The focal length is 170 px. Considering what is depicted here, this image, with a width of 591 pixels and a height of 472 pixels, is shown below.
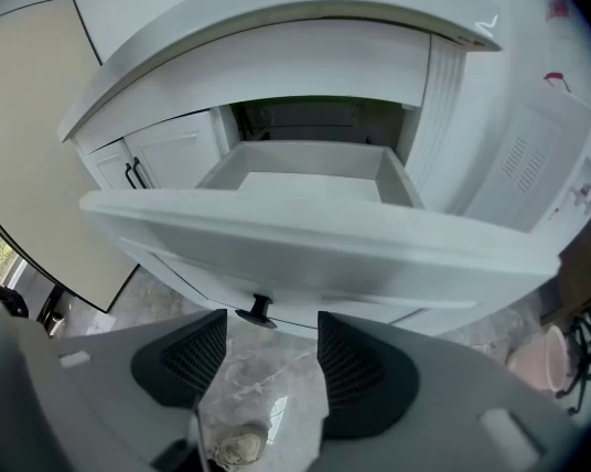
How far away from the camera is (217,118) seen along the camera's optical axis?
8.17 inches

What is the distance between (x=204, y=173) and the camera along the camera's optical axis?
0.280 meters

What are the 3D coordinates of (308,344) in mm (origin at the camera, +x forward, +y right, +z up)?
(557, 55, -399)

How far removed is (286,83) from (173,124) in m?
0.202

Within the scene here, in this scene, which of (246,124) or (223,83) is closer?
(223,83)

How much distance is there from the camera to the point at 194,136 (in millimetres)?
220

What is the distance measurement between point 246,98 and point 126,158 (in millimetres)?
367

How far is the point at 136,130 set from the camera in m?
0.208

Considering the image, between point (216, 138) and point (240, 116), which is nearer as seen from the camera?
point (216, 138)

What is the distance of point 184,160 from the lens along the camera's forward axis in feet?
0.857

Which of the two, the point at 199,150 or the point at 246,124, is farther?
the point at 246,124

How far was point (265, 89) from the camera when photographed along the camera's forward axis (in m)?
0.164

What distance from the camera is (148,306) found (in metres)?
0.609

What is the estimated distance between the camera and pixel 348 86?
0.150m

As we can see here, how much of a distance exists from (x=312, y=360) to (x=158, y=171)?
741 millimetres

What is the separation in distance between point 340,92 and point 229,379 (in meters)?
0.798

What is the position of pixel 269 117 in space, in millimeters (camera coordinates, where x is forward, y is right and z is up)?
(580, -93, 481)

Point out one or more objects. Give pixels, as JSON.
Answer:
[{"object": "knob", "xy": [255, 308]}]
